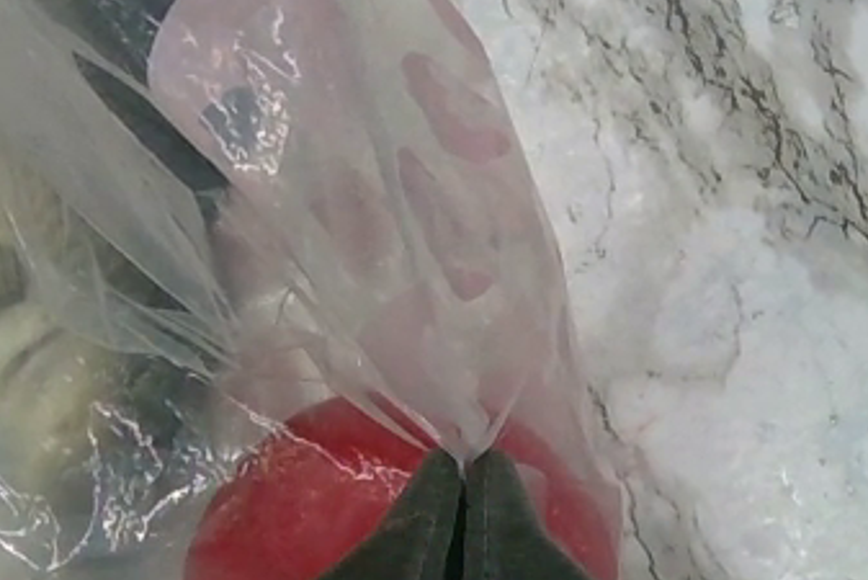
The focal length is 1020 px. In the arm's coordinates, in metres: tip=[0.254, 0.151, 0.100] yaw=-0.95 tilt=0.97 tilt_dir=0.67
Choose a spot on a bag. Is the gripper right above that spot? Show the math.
Bag: at (186, 251)
Where the gripper would land: (512, 462)
Error right in the image ≈ -0.073 m
Error up in the image ≈ 0.049 m
Image right, in the arm's axes = (cos(yaw), sin(yaw)) = (cos(-0.95), sin(-0.95)) = (0.582, -0.813)
Image up, in the arm's axes = (-sin(yaw), cos(yaw)) = (0.813, 0.582)
Move = error right × image right + error up × image up = -0.073 × (0.582, -0.813) + 0.049 × (0.813, 0.582) = (-0.003, 0.088) m
Target = tip + move = (0.254, 0.151) + (-0.003, 0.088) = (0.251, 0.239) m
Distance to move = √((-0.003)² + 0.088²) = 0.088 m
Lined up (within 0.02 m)? 0.088 ≥ 0.02, so no
